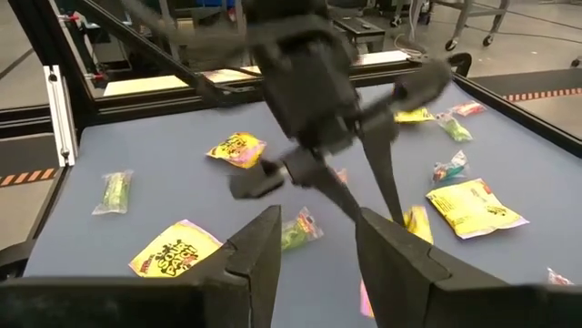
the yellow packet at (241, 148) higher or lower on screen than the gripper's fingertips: Higher
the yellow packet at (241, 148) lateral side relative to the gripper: Left
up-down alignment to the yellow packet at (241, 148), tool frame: Down 7.2 cm
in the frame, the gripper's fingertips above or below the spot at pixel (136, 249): Above
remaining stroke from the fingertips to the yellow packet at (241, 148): 31.2 cm
